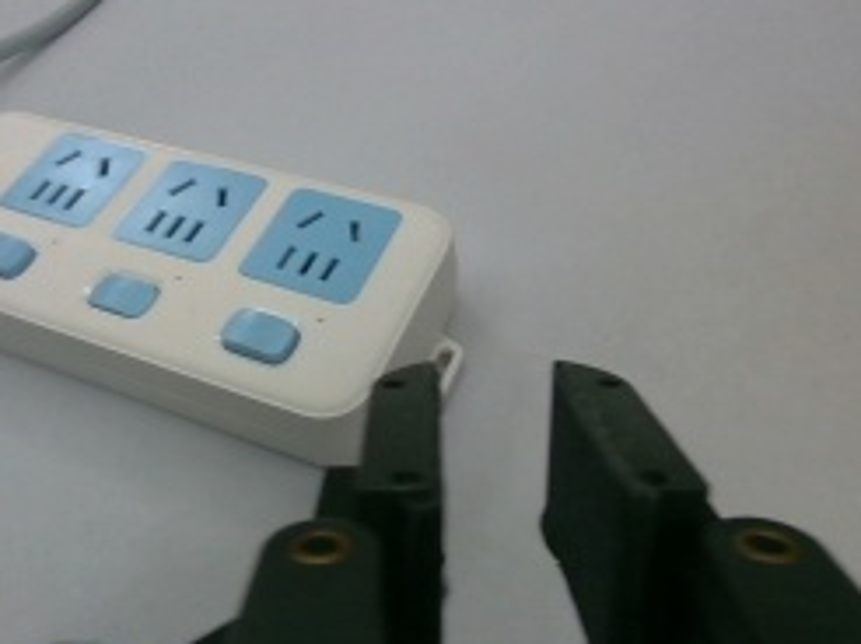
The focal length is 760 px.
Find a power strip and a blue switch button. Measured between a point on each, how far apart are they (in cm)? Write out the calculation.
Power strip: pixel (225, 285), depth ≈ 19.7 cm
Blue switch button: pixel (260, 334), depth ≈ 18.6 cm
Difference across the image ≈ 1.8 cm
Depth difference = 19.7 - 18.6 = 1.1 cm
Distance = √(difference across the image² + depth difference²) = √(1.8² + 1.1²) = 2.1 cm
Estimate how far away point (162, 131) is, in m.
0.28
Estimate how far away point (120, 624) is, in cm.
18.0
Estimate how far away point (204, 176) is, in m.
0.22
